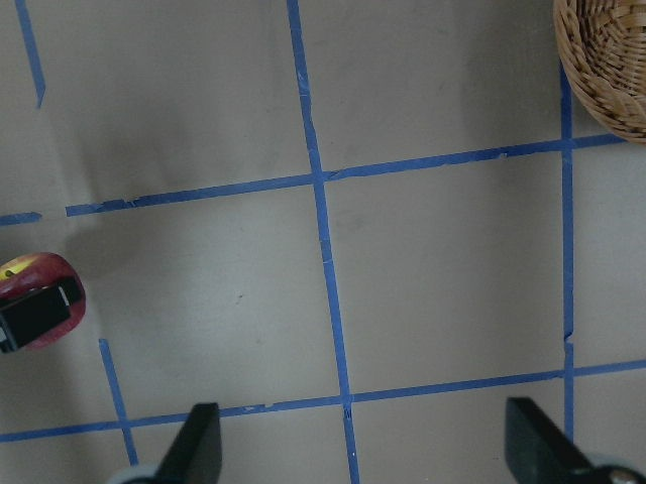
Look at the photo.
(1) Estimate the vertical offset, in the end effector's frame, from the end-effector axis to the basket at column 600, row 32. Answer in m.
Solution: It's 0.213 meters up.
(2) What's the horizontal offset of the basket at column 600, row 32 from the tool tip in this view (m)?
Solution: Best guess: 0.222 meters to the right.
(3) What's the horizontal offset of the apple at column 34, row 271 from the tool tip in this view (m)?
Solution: Best guess: 0.248 meters to the left.
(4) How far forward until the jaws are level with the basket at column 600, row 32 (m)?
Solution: Still 0.267 meters.
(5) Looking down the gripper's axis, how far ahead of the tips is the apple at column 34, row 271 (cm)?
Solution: About 21.7 centimeters along the axis.
